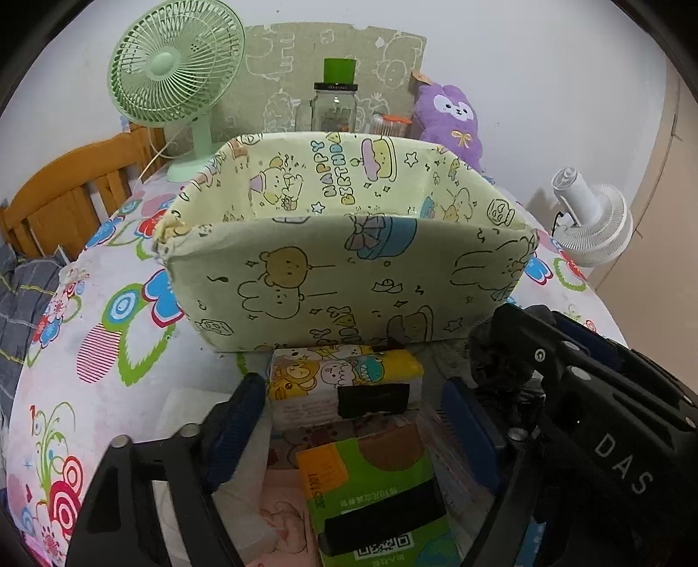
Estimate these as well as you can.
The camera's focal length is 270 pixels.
Operator: How much more distant from the viewpoint is pixel x=324, y=327 than pixel x=272, y=259?
(A) 44 mm
(B) 197 mm
(C) 420 mm
(D) 93 mm
Robot: A
Operator: does pixel x=369, y=175 sit further than 540 mm away from the lens
(A) Yes
(B) No
Robot: B
Operator: Check if pixel x=194, y=198 is closer to camera than pixel x=356, y=177.
(A) Yes
(B) No
Robot: A
Operator: Which is at less depth: pixel x=189, y=403 or pixel x=224, y=181?
(A) pixel x=189, y=403
(B) pixel x=224, y=181
Robot: A
Operator: What distance is there between pixel x=189, y=403 and pixel x=324, y=327?
(A) 147 mm
(B) 98 mm
Robot: B
Operator: What is the true 3D distance from pixel x=224, y=181 to pixel x=272, y=259?
(A) 383 mm
(B) 58 mm
(C) 205 mm
(D) 109 mm
Robot: D
